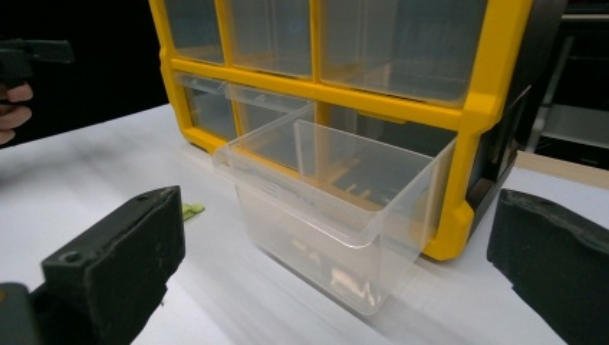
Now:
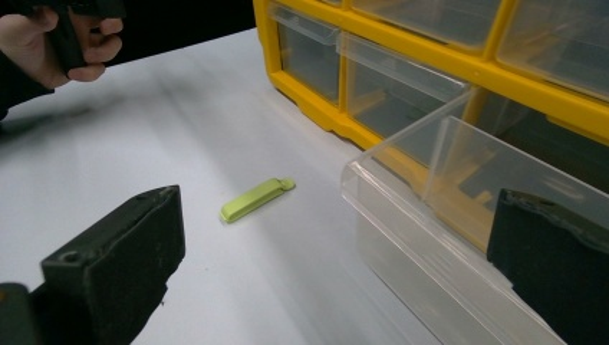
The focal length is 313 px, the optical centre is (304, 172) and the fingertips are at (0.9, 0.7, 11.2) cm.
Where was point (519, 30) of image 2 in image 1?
[333, 63]
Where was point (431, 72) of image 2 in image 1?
[288, 97]
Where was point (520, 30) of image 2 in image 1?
[334, 64]
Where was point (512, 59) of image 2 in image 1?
[330, 79]
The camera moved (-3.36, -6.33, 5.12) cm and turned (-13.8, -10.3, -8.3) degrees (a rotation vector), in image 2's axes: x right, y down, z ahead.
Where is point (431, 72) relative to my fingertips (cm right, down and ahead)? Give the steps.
In image 1: (288, 97)
Lens distortion: small
Without the rotation = (288, 97) rotated by (13.8, 10.3, 8.3) degrees = (364, 12)
Parallax in x = 364 - 431 = -67 px
Pixels from centre = 364 - 304 = 60 px
Depth = (focal length * move right - pixels from centre * move ahead) / parallax = (313 * (-3.36) - 60 * 5.12) / (-67) = (-1051.68 - 307.2) / (-67) = -1358.88 / (-67) = 20.3 cm
Right of the camera = (x - centre x) * depth / focal length = (431 - 304) * 20.3 / 313 = 8.2 cm
Down from the camera = (y - centre y) * depth / focal length = (72 - 172) * 20.3 / 313 = -6.5 cm
Offset = (right, down, depth) - fingertips = (8.2, -6.5, 20.3) - (0.9, 0.7, 11.2) = (7.3, -7.2, 9.1) cm
Would closing now pinch that exact spot? no
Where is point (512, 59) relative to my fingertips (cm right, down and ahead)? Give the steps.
In image 1: (330, 79)
Lens distortion: small
Without the rotation = (330, 79) rotated by (13.8, 10.3, 8.3) degrees = (416, -7)
Parallax in x = 416 - 512 = -96 px
Pixels from centre = 416 - 304 = 112 px
Depth = (focal length * move right - pixels from centre * move ahead) / parallax = (313 * (-3.36) - 112 * 5.12) / (-96) = (-1051.68 - 573.44) / (-96) = -1625.12 / (-96) = 16.9 cm
Right of the camera = (x - centre x) * depth / focal length = (512 - 304) * 16.9 / 313 = 11.2 cm
Down from the camera = (y - centre y) * depth / focal length = (59 - 172) * 16.9 / 313 = -6.1 cm
Offset = (right, down, depth) - fingertips = (11.2, -6.1, 16.9) - (0.9, 0.7, 11.2) = (10.3, -6.8, 5.7) cm
Would closing now pinch that exact spot? no
